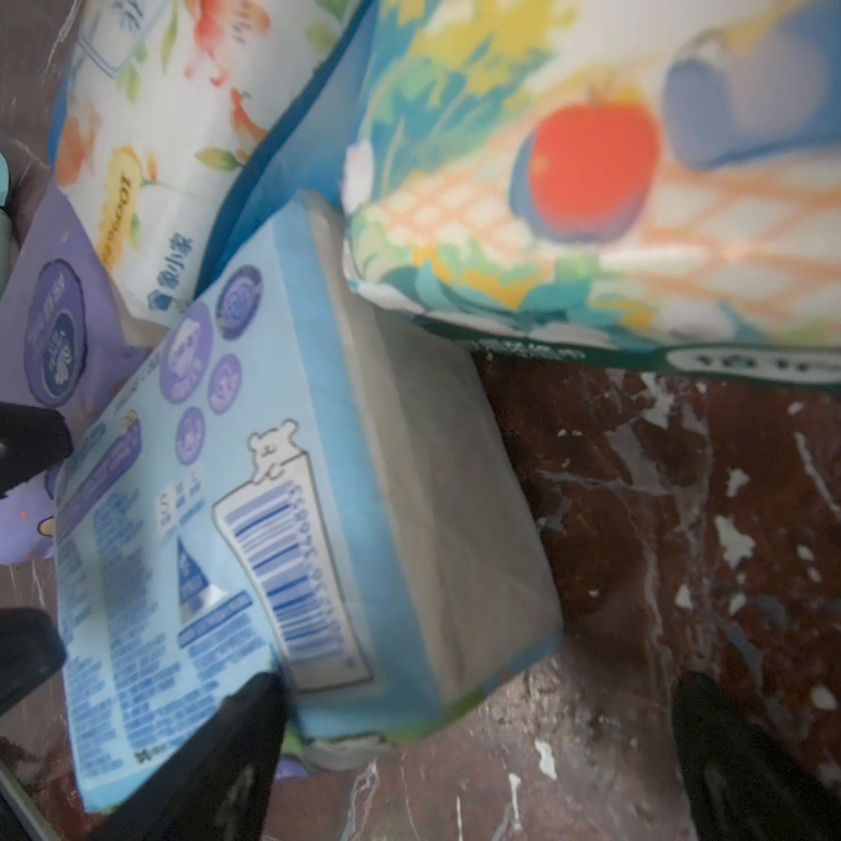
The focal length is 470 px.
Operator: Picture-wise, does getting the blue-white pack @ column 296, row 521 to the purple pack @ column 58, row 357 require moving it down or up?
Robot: up
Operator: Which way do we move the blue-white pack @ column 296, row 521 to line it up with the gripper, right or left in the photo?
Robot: right
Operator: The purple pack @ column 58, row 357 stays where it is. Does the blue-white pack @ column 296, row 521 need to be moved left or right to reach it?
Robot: left
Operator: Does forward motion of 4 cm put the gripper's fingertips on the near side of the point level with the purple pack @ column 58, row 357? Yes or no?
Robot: yes
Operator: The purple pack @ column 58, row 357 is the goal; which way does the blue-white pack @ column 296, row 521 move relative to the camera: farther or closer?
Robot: farther
